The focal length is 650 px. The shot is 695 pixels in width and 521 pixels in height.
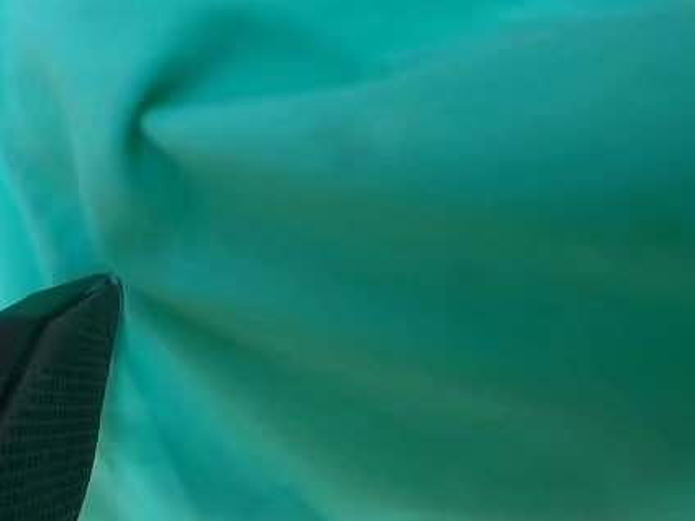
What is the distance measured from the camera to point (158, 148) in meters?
0.088

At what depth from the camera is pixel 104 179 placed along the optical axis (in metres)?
0.090

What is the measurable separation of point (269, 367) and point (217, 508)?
0.076 ft

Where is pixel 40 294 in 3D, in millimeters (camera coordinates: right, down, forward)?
(-42, 5, 84)

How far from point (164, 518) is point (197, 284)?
3.7 cm

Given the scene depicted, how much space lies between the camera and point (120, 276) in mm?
94

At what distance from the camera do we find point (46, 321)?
0.073 m

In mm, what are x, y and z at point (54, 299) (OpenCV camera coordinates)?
(-38, 5, 82)

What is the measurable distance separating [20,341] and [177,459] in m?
0.036

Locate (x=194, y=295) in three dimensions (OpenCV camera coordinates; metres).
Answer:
(-0.022, 0.005, 0.092)

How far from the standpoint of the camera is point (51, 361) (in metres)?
0.073

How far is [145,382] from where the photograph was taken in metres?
0.097

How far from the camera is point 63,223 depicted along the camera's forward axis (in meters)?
0.096

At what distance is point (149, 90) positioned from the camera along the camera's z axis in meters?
0.088

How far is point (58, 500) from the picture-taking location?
0.074m
